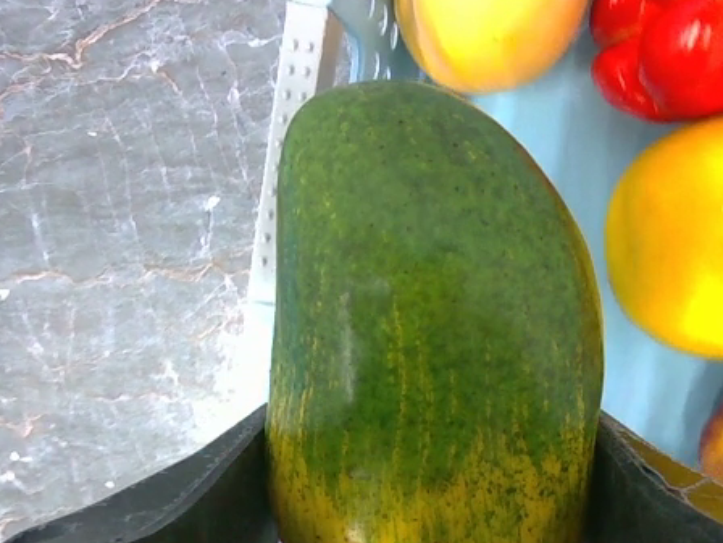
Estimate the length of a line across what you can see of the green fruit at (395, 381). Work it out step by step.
Physical size ≈ 5.9 cm
Opposite edges: (270, 376), (600, 391)
Size in pixels = √((600 − 270)² + (391 − 376)²) = 330 px
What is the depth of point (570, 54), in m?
0.229
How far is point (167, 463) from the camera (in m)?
0.278
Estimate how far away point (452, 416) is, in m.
0.098
